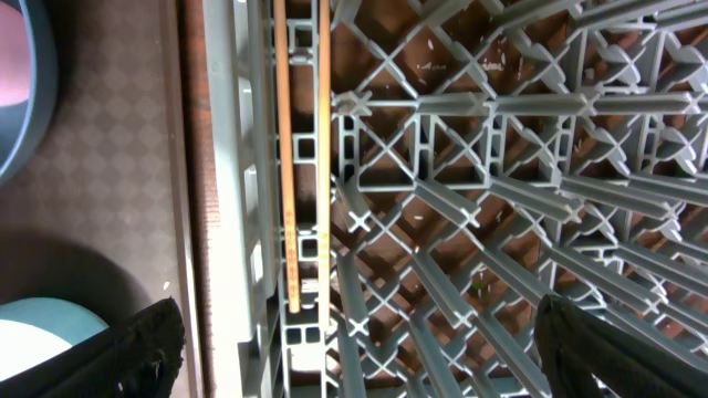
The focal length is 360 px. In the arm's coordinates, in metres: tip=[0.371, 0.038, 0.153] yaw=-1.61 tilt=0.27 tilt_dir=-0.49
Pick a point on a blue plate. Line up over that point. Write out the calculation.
Blue plate: pixel (38, 111)
Going straight down, the gripper lands at: (325, 212)
Offset right in the picture ≈ -0.148 m
Offset up in the picture ≈ 0.060 m
Picture right, in the arm's axes = (cos(yaw), sin(yaw)) = (cos(-1.61), sin(-1.61)) = (-0.039, -0.999)
Picture up, in the arm's axes = (-sin(yaw), cos(yaw)) = (0.999, -0.039)
Move = offset right × picture right + offset up × picture up = -0.148 × (-0.039, -0.999) + 0.060 × (0.999, -0.039) = (0.066, 0.146) m
New position = tip + move = (0.371, 0.038) + (0.066, 0.146) = (0.437, 0.184) m
Distance to move = √(0.066² + 0.146²) = 0.160 m
Lined up to begin with (within 0.02 m)? 0.160 ≥ 0.02, so no
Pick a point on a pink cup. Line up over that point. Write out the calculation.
Pink cup: pixel (16, 95)
Going straight down, the gripper lands at: (325, 212)
Offset right in the picture ≈ -0.179 m
Offset up in the picture ≈ 0.070 m
Picture right, in the arm's axes = (cos(yaw), sin(yaw)) = (cos(-1.61), sin(-1.61)) = (-0.039, -0.999)
Picture up, in the arm's axes = (-sin(yaw), cos(yaw)) = (0.999, -0.039)
Move = offset right × picture right + offset up × picture up = -0.179 × (-0.039, -0.999) + 0.070 × (0.999, -0.039) = (0.077, 0.176) m
New position = tip + move = (0.371, 0.038) + (0.077, 0.176) = (0.448, 0.214) m
Distance to move = √(0.077² + 0.176²) = 0.192 m
Lined up to begin with (within 0.02 m)? 0.192 ≥ 0.02, so no
